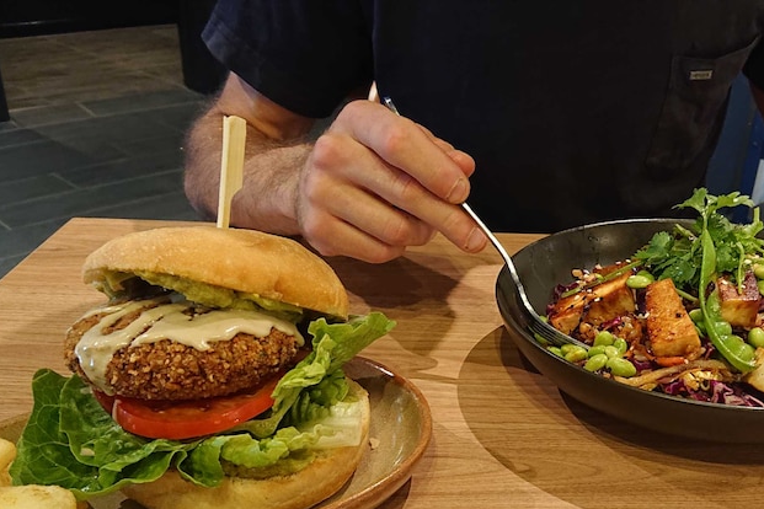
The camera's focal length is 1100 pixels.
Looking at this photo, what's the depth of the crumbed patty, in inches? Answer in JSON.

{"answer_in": 17.9}

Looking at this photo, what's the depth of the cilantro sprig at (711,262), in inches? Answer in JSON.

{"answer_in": 21.6}

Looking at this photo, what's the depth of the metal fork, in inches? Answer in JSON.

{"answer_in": 21.5}

